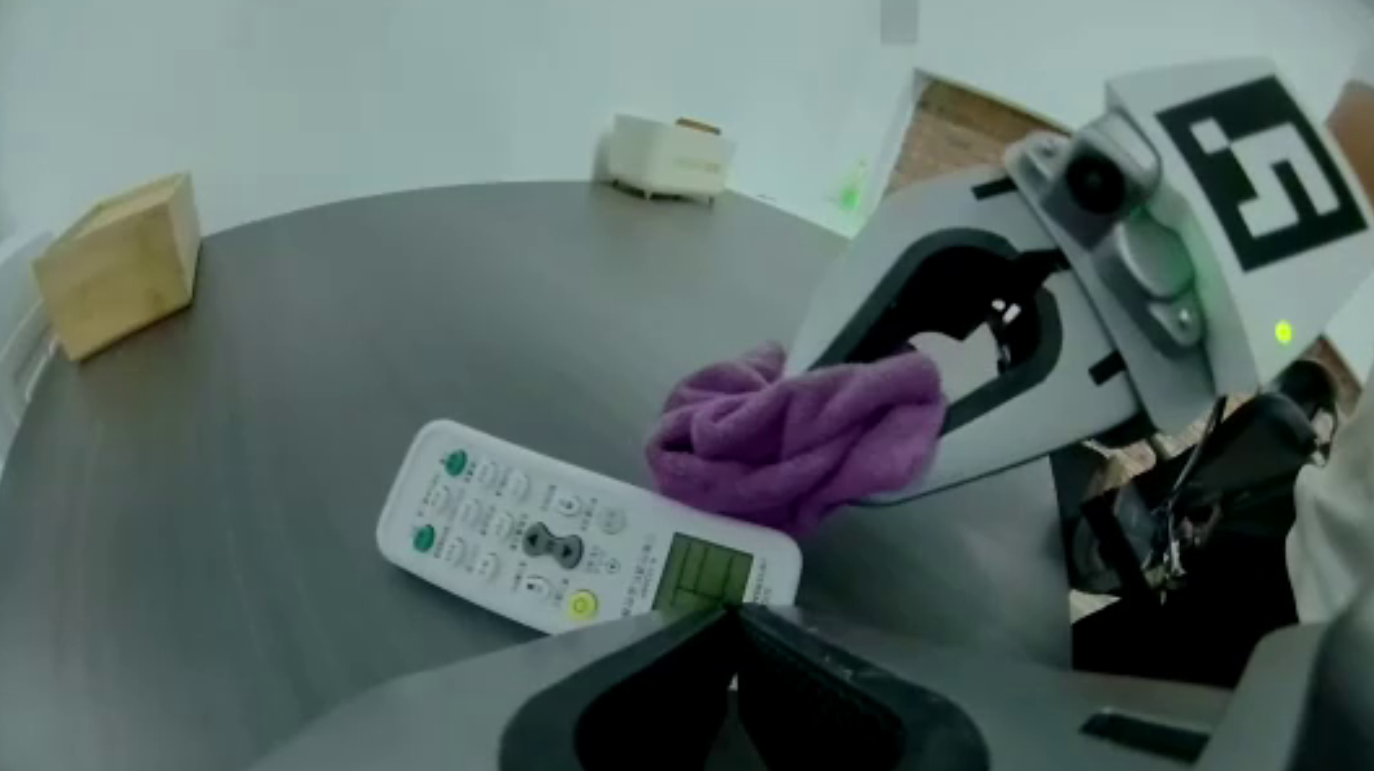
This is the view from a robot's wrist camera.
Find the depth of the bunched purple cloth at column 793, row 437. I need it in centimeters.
10.3 cm
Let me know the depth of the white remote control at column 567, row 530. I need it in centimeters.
10.6 cm
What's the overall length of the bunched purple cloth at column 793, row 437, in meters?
0.083 m
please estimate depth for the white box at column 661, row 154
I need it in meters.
0.569 m
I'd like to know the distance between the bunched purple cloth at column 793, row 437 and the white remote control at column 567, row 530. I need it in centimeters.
7.0 cm
